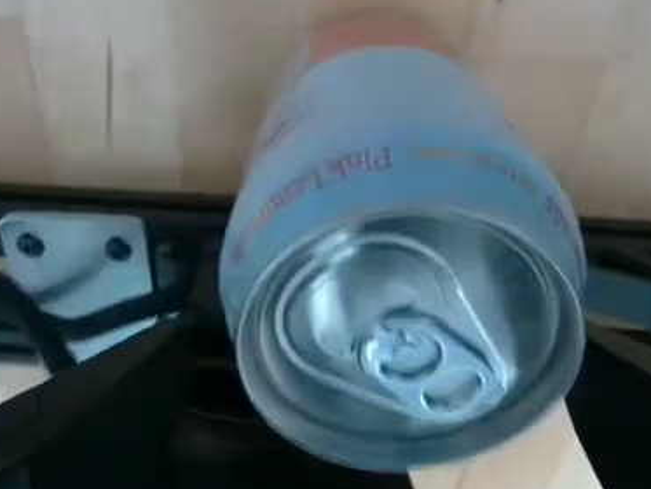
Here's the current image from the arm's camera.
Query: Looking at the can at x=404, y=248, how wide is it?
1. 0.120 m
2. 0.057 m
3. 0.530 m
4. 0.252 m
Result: 2
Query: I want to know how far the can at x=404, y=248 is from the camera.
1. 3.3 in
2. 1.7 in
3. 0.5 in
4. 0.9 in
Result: 1
